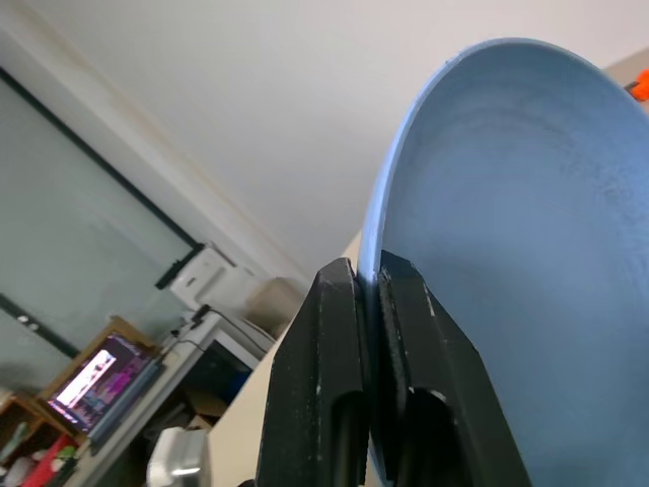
| pixel (329, 90) vs pixel (453, 150) depth delta | 74 cm |
| which farther pixel (502, 217) or pixel (293, 359) | pixel (502, 217) |
| pixel (568, 213) vs pixel (384, 471) farther | pixel (568, 213) |
| estimated depth of pixel (545, 107) | 15 cm |
| d(pixel (384, 471), pixel (502, 217)) | 11 cm |
| pixel (568, 213)–pixel (329, 90) distance | 78 cm |
